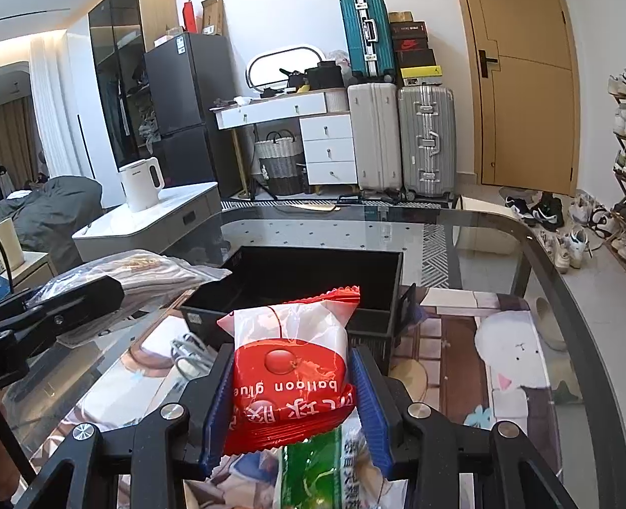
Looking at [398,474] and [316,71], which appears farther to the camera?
[316,71]

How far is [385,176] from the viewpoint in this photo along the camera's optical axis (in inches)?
75.21

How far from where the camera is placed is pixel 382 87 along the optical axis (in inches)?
64.26

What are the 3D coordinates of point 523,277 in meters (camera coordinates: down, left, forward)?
(0.025, -0.287, 0.348)

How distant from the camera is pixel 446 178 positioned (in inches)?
69.19

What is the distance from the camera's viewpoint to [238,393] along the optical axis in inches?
3.79

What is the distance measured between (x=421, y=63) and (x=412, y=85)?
0.176 metres

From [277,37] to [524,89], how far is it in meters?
1.918

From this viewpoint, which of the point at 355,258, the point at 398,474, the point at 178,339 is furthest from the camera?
the point at 355,258

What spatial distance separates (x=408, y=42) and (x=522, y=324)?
1967 millimetres

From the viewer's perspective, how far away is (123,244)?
1.027 metres

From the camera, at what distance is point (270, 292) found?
0.352 m

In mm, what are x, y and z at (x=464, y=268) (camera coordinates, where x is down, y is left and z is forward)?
(16, -207, 385)

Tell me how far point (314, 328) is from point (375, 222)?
473 mm

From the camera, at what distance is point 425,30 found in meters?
1.494

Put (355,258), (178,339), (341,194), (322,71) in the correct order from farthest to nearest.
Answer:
(341,194), (322,71), (355,258), (178,339)

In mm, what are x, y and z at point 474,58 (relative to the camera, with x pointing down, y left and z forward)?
(-1433, -1176, 1674)

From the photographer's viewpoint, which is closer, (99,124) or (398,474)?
(398,474)

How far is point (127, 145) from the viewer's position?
2.475 metres

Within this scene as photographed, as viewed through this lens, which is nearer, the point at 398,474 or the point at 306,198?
the point at 398,474

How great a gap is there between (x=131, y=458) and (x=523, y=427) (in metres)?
0.257

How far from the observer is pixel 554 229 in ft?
4.315

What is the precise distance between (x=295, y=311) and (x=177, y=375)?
21.5 cm
